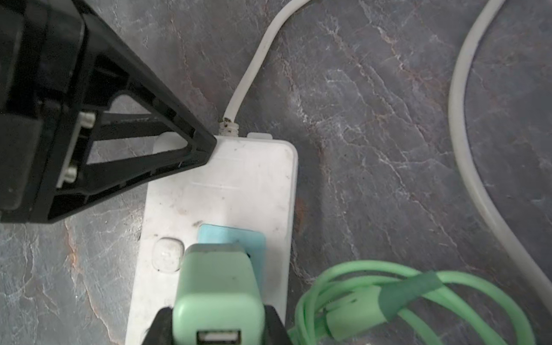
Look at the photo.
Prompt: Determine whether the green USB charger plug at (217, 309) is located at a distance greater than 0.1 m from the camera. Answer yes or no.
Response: no

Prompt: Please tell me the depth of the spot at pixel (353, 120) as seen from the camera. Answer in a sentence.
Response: The camera sees the spot at pixel (353, 120) at a depth of 0.179 m.

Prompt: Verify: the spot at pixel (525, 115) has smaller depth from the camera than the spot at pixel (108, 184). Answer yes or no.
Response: no

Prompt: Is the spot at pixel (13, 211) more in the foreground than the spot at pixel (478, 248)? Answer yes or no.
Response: yes

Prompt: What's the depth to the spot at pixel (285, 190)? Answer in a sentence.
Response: The camera sees the spot at pixel (285, 190) at a depth of 0.144 m.

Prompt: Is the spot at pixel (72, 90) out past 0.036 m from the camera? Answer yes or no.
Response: yes

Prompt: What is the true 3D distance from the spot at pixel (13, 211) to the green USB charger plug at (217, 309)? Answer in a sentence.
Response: Measured point to point, the spot at pixel (13, 211) and the green USB charger plug at (217, 309) are 0.072 m apart.

